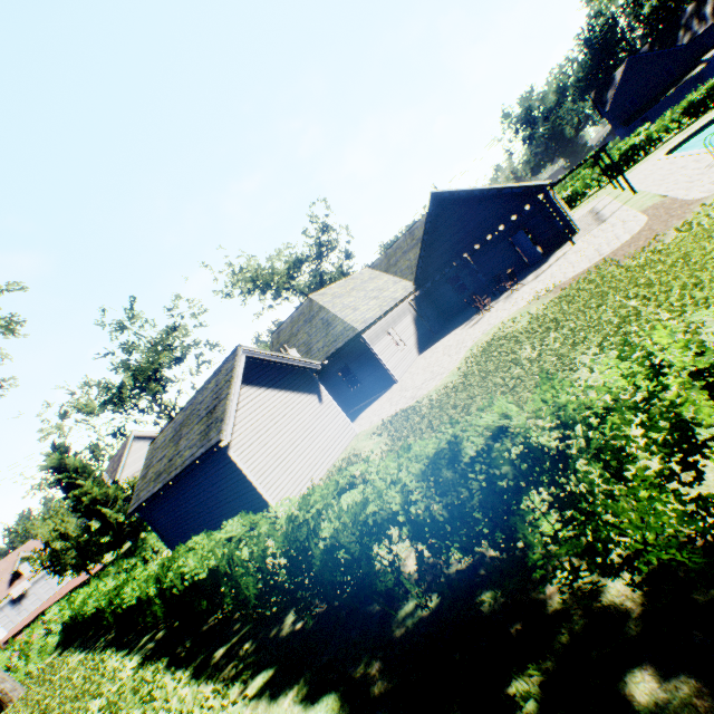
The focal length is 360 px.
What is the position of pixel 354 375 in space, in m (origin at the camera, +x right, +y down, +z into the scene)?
(-0.17, 1.10, 21.31)

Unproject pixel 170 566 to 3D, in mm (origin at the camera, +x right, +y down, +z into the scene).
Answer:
(-4964, 5557, 9484)

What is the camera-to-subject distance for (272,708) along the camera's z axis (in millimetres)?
4750

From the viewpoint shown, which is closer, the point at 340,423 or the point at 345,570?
the point at 345,570

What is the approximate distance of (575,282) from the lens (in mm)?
12711

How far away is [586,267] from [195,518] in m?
18.5

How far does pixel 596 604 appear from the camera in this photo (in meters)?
3.33

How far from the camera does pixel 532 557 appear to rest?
3.19m

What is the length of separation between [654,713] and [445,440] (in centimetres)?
248

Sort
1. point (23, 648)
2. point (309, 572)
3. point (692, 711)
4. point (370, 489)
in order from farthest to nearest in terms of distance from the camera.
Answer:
point (23, 648)
point (309, 572)
point (370, 489)
point (692, 711)

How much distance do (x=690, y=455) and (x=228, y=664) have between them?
7824 mm

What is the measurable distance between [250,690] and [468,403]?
291 inches

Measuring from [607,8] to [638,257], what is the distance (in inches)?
3776

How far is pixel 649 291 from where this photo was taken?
318 inches

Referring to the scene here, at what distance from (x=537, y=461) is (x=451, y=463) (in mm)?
1353

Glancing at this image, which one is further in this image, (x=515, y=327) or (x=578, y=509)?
(x=515, y=327)

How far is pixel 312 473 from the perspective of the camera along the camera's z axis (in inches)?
519

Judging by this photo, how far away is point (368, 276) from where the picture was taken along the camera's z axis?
102ft

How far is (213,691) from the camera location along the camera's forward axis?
19.4ft

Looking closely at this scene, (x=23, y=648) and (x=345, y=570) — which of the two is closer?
(x=345, y=570)

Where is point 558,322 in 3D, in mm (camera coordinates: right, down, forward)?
(5808, -981, 10297)

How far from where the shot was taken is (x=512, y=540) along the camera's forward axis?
3.44m

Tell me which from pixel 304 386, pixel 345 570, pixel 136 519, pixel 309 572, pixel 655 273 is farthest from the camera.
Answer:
pixel 136 519
